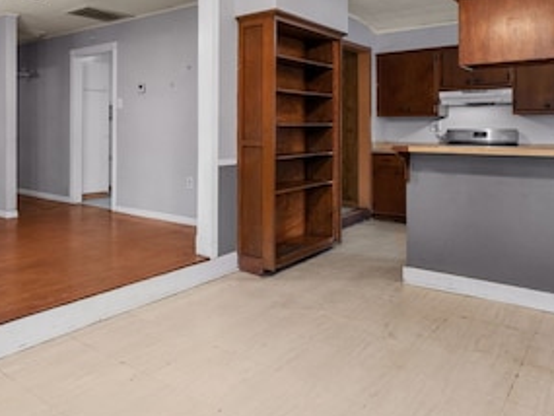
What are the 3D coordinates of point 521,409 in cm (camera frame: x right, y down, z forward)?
(101, 82, 242)

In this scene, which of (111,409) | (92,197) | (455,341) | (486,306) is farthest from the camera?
(92,197)

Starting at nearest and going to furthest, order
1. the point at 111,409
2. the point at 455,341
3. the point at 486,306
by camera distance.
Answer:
the point at 111,409
the point at 455,341
the point at 486,306

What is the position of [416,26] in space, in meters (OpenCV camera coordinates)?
(1.81, -2.44, 6.37)

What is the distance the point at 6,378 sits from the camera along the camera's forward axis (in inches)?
92.8

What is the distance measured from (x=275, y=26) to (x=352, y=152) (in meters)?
3.33

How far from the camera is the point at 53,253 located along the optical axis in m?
3.99

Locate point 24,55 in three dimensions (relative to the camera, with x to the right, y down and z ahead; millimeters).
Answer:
(-4061, -2435, 6916)

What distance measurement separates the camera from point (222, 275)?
13.5 ft

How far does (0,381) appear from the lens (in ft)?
7.61

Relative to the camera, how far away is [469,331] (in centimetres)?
321

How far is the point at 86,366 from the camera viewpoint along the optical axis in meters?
2.51

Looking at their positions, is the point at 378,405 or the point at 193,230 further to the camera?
the point at 193,230

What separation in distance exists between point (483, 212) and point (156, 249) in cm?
261

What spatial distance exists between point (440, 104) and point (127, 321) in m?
4.77

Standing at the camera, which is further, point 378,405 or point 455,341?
point 455,341

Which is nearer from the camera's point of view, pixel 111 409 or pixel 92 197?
pixel 111 409

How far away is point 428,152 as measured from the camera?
152 inches

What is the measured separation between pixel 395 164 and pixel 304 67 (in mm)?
2255

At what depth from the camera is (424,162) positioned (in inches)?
156

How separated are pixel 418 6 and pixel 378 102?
146 cm

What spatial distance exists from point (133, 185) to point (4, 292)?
3065mm

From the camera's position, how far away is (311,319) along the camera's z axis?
3253mm
